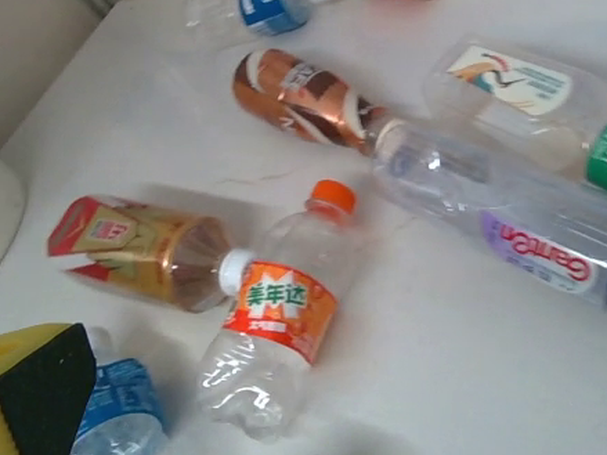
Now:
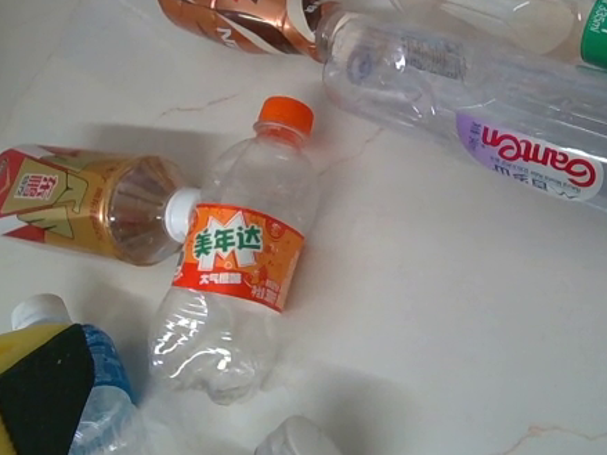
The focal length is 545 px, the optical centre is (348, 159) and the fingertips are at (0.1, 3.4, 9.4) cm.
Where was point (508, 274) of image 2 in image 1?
[514, 352]
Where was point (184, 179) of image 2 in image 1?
[236, 240]
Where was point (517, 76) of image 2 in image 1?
[532, 187]
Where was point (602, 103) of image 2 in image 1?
[598, 215]
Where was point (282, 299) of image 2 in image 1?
[314, 353]
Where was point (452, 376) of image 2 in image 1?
[457, 438]
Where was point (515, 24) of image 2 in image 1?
[533, 144]
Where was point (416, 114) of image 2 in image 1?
[446, 208]
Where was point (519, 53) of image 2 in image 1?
[535, 168]
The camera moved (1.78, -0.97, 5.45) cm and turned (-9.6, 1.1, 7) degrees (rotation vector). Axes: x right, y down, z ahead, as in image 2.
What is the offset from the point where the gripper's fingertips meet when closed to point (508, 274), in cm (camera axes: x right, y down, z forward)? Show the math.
Same point in image 1: (514, 352)
Lens distortion: small
With the camera's turn undone = (514, 352) rotated by (9.6, -1.1, -7) degrees = (512, 234)
Parallax in y = 234 - 274 = -40 px
Pixels from centre = 234 - 159 = 75 px
Depth = (focal length · move down - pixels from centre · move ahead) / parallax = (545 · (-0.97) - 75 · 5.45) / (-40) = (-528.65 - 408.75) / (-40) = -937.4 / (-40) = 23.4 cm
Right of the camera = (x - centre x) · depth / focal length = (508 - 348) · 23.4 / 545 = 6.9 cm
Down from the camera = (y - centre y) · depth / focal length = (274 - 159) · 23.4 / 545 = 4.9 cm
From the fingertips = (right, down, depth) - fingertips = (6.9, 4.9, 23.4) - (0.1, 3.4, 9.4) = (6.8, 1.5, 14.0) cm
Between the fingers? no
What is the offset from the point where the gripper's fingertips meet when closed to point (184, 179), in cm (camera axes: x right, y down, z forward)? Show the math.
Same point in image 1: (236, 240)
Lens distortion: small
With the camera's turn undone = (236, 240) rotated by (9.6, -1.1, -7) degrees = (232, 162)
Parallax in x = 232 - 184 = 48 px
Pixels from centre = 232 - 348 = -116 px
Depth = (focal length · move right - pixels from centre · move ahead) / parallax = (545 · 1.78 - (-116) · 5.45) / 48 = (970.1 - (-632.2)) / 48 = 1602.3 / 48 = 33.4 cm
Right of the camera = (x - centre x) · depth / focal length = (184 - 348) · 33.4 / 545 = -10.1 cm
Down from the camera = (y - centre y) · depth / focal length = (179 - 159) · 33.4 / 545 = 1.2 cm
From the fingertips = (right, down, depth) - fingertips = (-10.1, 1.2, 33.4) - (0.1, 3.4, 9.4) = (-10.2, -2.2, 24.0) cm
Between the fingers? no
